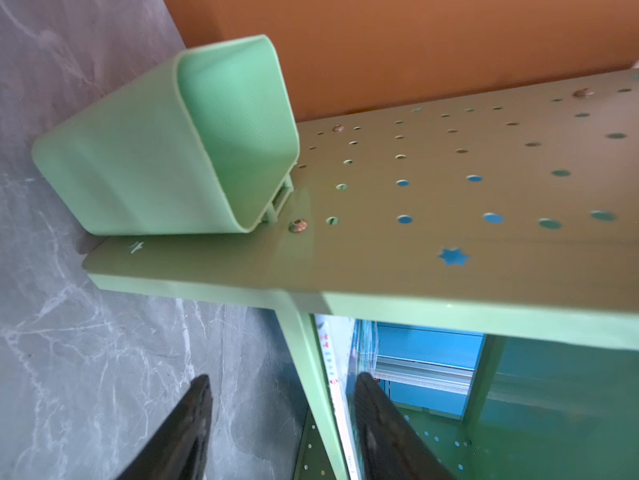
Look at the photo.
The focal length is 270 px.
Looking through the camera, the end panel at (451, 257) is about 10 cm away.
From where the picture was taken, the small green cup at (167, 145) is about 8 cm away.
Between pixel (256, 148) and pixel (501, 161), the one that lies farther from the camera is pixel (256, 148).
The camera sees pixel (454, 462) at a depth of 47 cm.
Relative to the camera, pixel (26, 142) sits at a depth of 11 cm.
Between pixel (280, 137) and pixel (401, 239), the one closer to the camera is pixel (401, 239).
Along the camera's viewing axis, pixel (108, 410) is 15 cm out.
